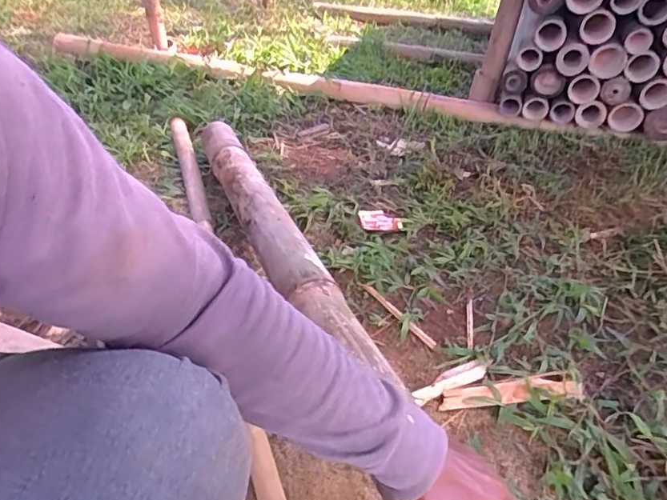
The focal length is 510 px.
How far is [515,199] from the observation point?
1162 millimetres

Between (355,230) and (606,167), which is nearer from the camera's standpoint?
(355,230)

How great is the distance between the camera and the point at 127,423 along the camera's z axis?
254 mm

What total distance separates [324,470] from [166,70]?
1.413m

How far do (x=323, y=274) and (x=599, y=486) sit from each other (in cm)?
45.4

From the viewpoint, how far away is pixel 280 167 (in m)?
1.249

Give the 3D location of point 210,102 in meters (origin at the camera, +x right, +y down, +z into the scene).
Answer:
(-0.369, -0.447, 1.528)

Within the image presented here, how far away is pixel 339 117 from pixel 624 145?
79.5cm

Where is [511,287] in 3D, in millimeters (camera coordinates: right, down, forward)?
(326, 69, 936)

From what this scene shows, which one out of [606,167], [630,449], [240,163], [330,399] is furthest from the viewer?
[606,167]

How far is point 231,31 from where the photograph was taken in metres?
2.131

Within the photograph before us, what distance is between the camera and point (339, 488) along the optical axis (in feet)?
2.169

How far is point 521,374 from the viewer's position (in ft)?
2.615

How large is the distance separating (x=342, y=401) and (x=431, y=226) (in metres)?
0.739

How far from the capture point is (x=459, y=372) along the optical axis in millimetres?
806

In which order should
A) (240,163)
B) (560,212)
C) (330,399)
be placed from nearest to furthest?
(330,399), (240,163), (560,212)

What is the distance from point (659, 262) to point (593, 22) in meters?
0.674

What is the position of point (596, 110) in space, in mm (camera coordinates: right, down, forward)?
(715, -378, 1382)

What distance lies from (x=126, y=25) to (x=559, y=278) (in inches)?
86.58

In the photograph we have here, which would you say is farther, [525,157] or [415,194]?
[525,157]

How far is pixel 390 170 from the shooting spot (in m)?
1.259

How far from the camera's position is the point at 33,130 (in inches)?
8.90
